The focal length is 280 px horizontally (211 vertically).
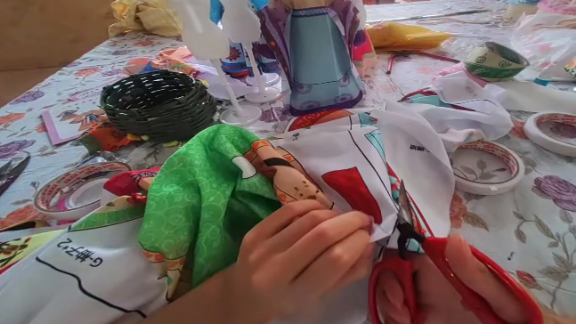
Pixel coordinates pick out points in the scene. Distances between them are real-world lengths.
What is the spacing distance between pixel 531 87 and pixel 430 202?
1.008 feet

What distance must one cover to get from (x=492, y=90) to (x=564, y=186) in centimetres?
20.1

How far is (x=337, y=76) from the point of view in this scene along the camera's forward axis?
0.356 m

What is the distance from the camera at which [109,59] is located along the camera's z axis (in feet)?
2.346

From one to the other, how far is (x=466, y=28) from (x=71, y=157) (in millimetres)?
901

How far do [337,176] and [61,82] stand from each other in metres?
0.668

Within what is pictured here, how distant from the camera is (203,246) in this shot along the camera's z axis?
24.7 centimetres

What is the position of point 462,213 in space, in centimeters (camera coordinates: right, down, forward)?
(16.8, 6.7, 26.3)

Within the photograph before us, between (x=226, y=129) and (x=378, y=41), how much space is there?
0.476 metres

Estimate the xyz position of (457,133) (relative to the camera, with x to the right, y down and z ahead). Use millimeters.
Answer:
(192, -39, 289)

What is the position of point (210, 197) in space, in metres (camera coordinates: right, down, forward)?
(-0.055, 0.033, 0.245)

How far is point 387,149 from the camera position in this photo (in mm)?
292

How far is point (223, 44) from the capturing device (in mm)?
340

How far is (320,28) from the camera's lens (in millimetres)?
297

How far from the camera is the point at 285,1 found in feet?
0.918

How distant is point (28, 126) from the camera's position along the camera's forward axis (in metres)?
0.528

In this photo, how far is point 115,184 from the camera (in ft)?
0.934

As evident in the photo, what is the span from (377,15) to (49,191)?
3.107 feet
